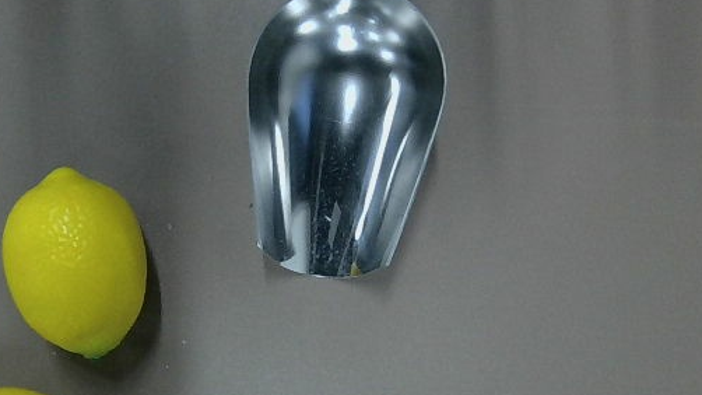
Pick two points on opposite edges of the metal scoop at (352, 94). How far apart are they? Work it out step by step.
True size ≈ 9.7 cm
Edge pixels: (249, 94), (443, 94)
Size in pixels = 443 − 249 = 194 px
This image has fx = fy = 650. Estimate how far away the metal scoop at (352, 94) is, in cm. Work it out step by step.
Depth = focal length × true size / size in pixels = 650 × 9.7 / 194 = 32.5 cm
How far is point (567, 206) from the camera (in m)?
0.363
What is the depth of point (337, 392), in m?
0.364
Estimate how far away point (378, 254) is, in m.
0.344
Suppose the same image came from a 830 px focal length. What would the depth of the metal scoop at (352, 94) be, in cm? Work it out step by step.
Depth = focal length × true size / size in pixels = 830 × 9.7 / 194 = 41.5 cm
